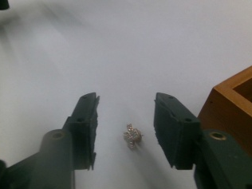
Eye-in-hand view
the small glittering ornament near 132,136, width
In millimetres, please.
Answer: 13 millimetres
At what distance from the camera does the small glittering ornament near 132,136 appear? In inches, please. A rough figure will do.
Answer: 5 inches
